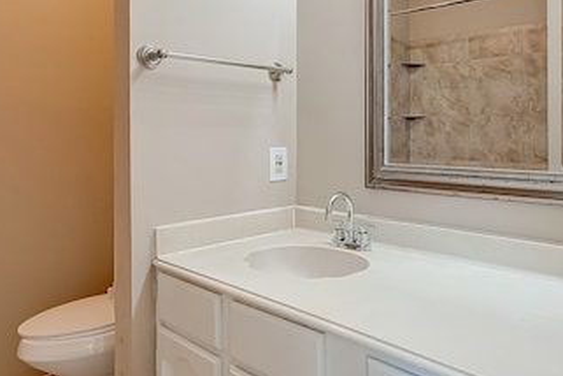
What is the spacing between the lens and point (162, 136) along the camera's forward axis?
1520 mm

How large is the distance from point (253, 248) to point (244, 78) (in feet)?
1.95

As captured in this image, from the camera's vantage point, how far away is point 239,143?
1691 mm

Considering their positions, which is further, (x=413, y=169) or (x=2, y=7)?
(x=2, y=7)

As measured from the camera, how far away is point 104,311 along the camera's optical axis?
2.00m

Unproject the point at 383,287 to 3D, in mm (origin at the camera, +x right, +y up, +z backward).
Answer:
(259, -241, -1141)

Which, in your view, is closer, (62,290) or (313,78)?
(313,78)

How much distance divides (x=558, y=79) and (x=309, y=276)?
982 millimetres

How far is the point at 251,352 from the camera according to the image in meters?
1.19

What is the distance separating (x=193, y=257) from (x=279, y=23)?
890mm

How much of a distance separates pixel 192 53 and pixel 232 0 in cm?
25

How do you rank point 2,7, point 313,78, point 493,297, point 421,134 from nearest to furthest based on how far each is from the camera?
point 493,297 < point 421,134 < point 313,78 < point 2,7

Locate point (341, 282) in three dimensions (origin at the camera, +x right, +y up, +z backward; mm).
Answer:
(164, -236, -1208)

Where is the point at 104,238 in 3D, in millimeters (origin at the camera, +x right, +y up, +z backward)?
(-792, -214, -2457)

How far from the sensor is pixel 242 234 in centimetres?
172

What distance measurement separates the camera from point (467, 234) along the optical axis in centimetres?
127

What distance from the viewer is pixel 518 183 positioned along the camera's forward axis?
3.76 feet

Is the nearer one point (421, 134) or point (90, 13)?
point (421, 134)

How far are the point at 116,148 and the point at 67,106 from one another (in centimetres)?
87

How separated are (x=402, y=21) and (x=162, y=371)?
51.4 inches

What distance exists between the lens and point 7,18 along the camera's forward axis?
2.08 meters

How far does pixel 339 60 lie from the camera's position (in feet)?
5.35

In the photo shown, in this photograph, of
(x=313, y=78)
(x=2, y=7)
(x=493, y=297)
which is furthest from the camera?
(x=2, y=7)
